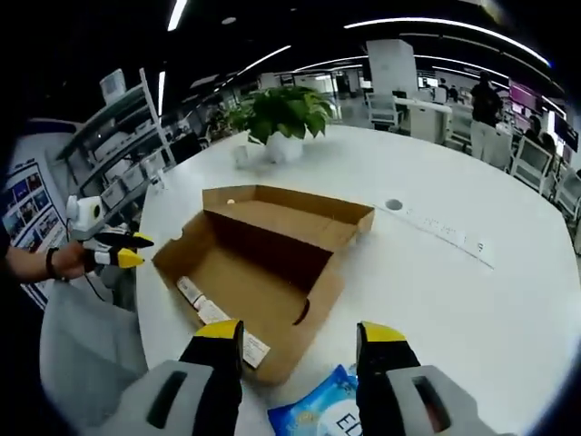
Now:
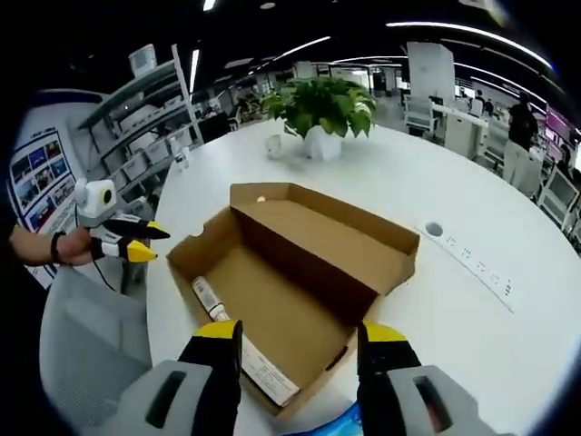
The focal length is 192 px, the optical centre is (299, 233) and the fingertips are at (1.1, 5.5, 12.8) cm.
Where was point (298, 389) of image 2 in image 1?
[269, 348]
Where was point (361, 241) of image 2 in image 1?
[322, 221]
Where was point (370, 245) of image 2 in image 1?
[329, 223]
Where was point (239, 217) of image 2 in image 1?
[212, 218]
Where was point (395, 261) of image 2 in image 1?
[349, 230]
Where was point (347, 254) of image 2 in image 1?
[306, 230]
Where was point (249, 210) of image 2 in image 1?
[220, 210]
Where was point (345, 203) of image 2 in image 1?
[307, 193]
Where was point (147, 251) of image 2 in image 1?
[135, 256]
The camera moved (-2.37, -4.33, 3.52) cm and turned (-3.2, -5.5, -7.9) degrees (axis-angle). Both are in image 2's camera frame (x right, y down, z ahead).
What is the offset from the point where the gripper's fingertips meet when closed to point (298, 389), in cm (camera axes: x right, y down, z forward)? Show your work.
Same point in image 1: (269, 348)
Lens distortion: too large to triangulate
Depth ≈ 13.8 cm
Right of the camera ≈ -0.1 cm
Down from the camera ≈ 14.7 cm
From the fingertips = (right, down, depth) − fingertips = (-0.1, 14.7, 13.8) − (1.1, 5.5, 12.8) = (-1.2, 9.2, 1.0) cm
Would closing now pinch that exact spot? no
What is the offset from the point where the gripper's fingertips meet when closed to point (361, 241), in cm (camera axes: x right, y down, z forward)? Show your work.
Same point in image 1: (322, 221)
Lens distortion: small
With the camera's turn undone = (322, 221) rotated by (3.2, 5.5, 7.9) degrees = (343, 215)
Parallax in y = 215 − 241 = -26 px
Pixels from centre = 215 − 233 = -18 px
Depth = (focal length × move down − pixels from centre × move ahead) / parallax = (192 × (-4.33) − (-18) × 3.52) / (-26) = (-831.36 − (-63.36)) / (-26) = -768 / (-26) = 29.5 cm
Right of the camera ≈ 10.0 cm
Down from the camera ≈ 1.2 cm
From the fingertips = (right, down, depth) − fingertips = (10.0, 1.2, 29.5) − (1.1, 5.5, 12.8) = (8.9, -4.3, 16.7) cm
Would closing now pinch that exact spot? no
